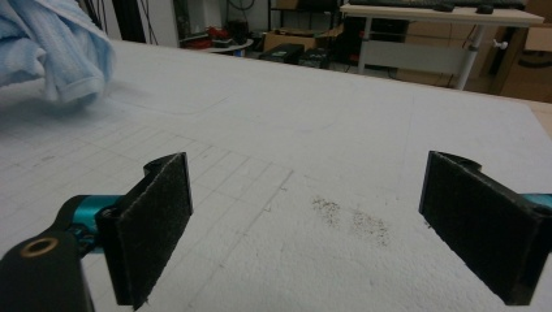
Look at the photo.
The point at (318,213) lies at roughly 18 centimeters from the camera.
The distance of the point at (65,170) from the point at (206,66) is about 29 centimeters.
Checking the point at (65,170) against the point at (257,17), the one with less depth is the point at (65,170).
The straight-line distance between the point at (211,56) and the point at (257,17) is 260 centimeters.
Of the point at (211,56) and the point at (313,222), the one in front from the camera's view is the point at (313,222).
The camera is separated from the point at (206,66) by 45 centimeters.
